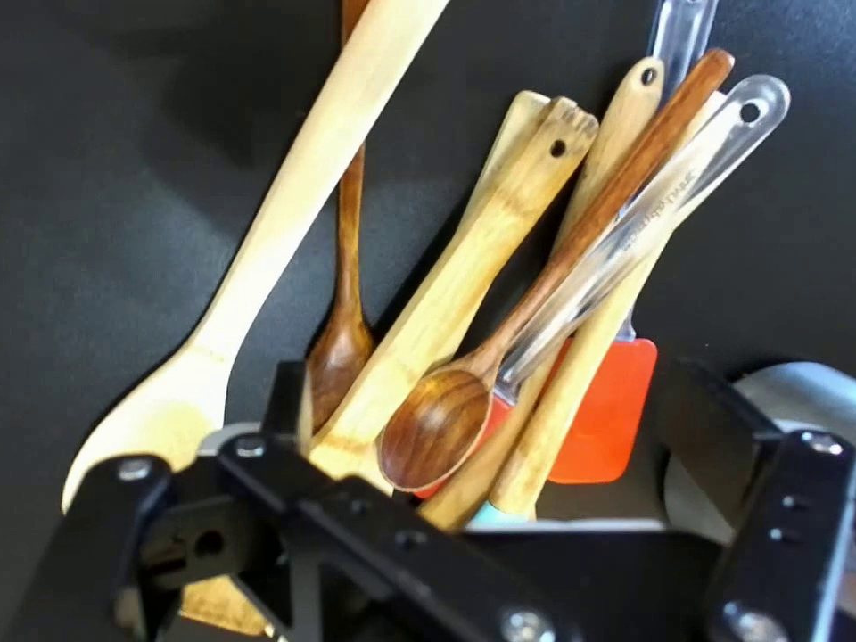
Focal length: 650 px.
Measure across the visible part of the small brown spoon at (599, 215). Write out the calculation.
Real span ≈ 22.9 cm
Opposite edges: (393, 483), (726, 52)
Span in pixels = √((726 − 393)² + (483 − 52)²) = 545 px
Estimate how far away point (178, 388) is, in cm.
29.7
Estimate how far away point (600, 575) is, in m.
0.087
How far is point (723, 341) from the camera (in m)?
0.345
